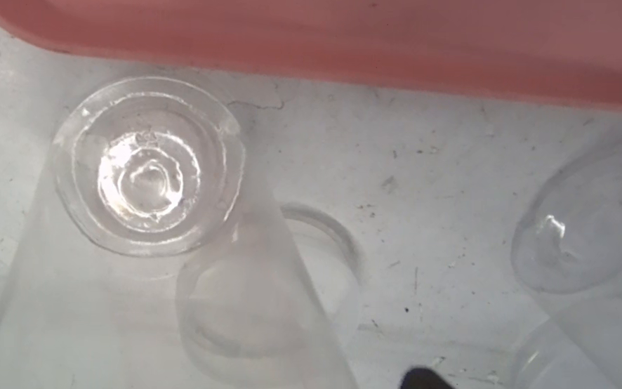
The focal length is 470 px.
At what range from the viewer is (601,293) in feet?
0.79

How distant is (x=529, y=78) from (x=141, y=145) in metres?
0.12

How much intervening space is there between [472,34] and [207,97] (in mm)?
79

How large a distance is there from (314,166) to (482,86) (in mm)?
52

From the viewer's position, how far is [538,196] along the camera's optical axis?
0.20 meters

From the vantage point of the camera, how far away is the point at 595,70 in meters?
0.17

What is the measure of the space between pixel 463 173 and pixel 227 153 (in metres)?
0.08

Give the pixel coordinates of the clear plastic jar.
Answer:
[149,185]

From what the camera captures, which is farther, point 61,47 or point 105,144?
point 105,144

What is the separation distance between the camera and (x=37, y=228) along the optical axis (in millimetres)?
138

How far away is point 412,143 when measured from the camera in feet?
0.56

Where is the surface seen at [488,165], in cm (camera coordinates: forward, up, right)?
(18.6, 1.1, 5.7)

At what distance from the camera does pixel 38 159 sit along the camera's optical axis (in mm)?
130

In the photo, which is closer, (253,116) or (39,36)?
(39,36)

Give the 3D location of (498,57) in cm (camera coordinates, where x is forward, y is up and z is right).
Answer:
(16.1, 3.9, 5.3)

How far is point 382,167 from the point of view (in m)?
0.17

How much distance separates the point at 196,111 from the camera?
13.9cm

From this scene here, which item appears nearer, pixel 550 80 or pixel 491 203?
pixel 550 80
